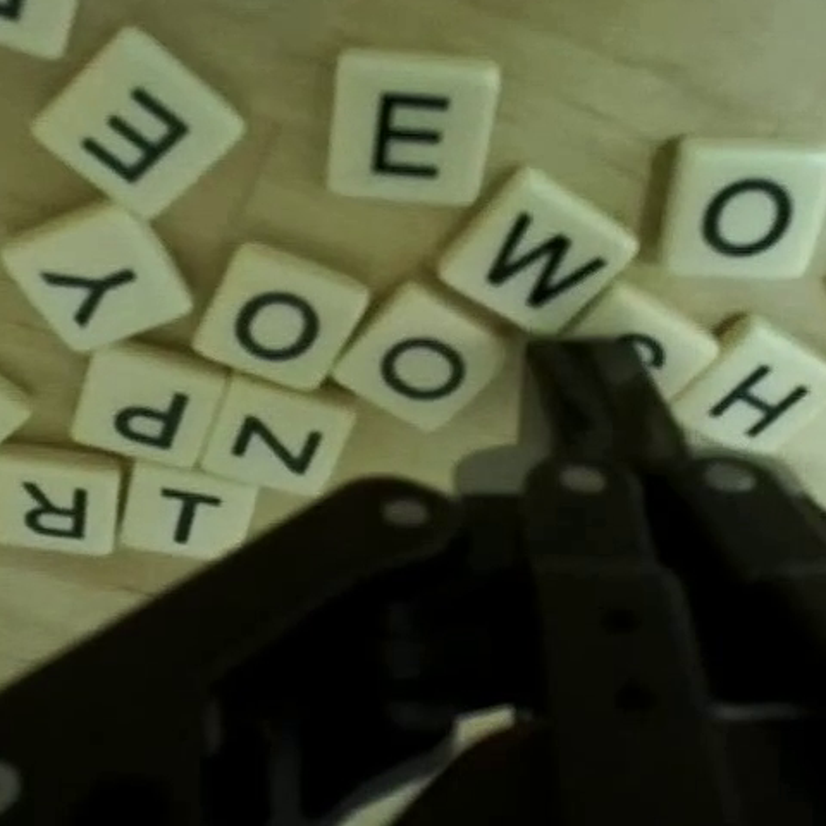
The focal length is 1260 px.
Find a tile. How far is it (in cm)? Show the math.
Position in the image: (673, 332)
Endpoints: (593, 303), (700, 373)
Size in the image = √((700 - 593)² + (373 - 303)²) = 128 px
Physical size ≈ 1.8 cm
Distance from the camera = focal length · physical size / size in the image = 1260 · 1.8 / 128 = 17.7 cm
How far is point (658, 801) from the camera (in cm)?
7.6
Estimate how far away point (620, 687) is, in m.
0.09
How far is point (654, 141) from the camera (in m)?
0.15
